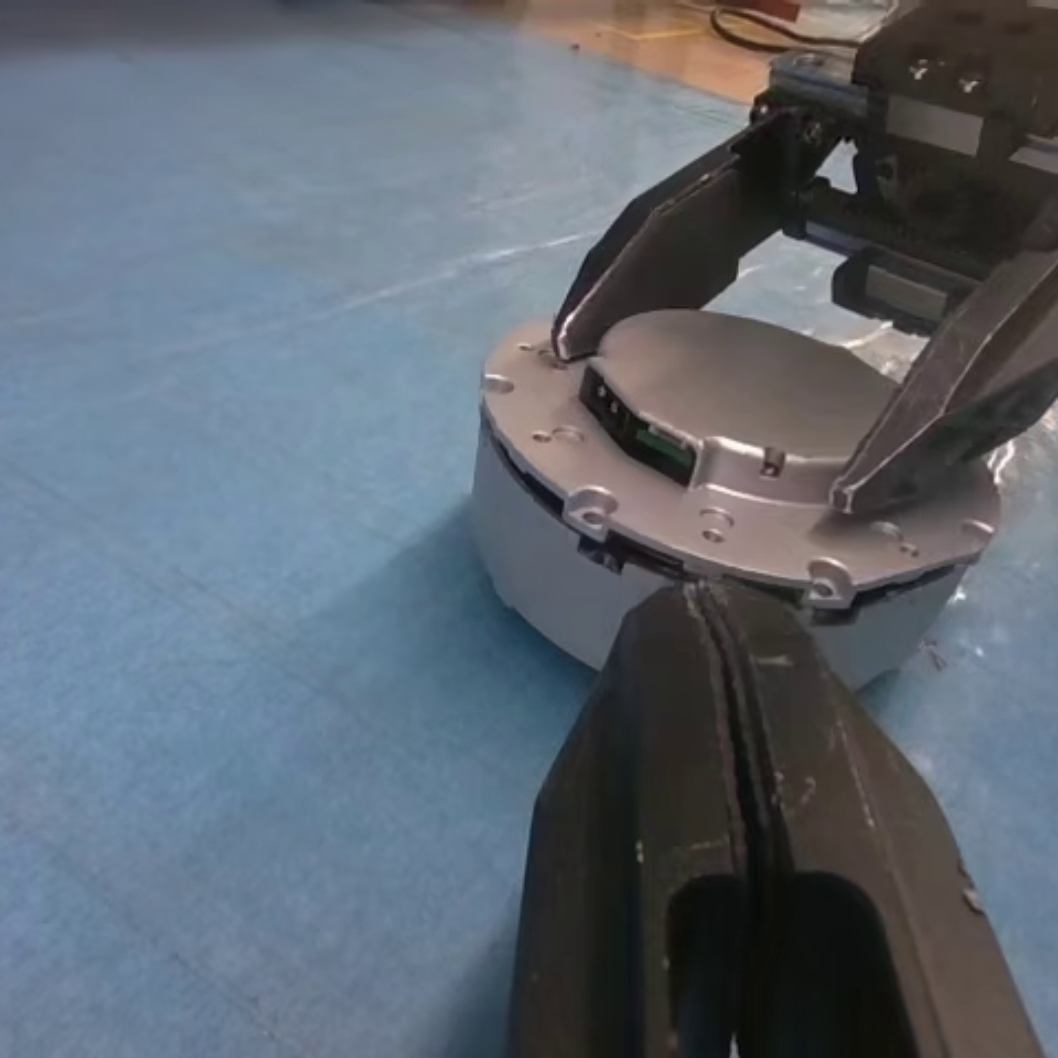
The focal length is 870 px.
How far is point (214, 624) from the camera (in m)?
0.149
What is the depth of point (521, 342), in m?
0.161
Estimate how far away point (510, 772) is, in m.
0.136
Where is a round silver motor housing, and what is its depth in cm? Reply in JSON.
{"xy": [671, 457], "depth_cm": 13.6}
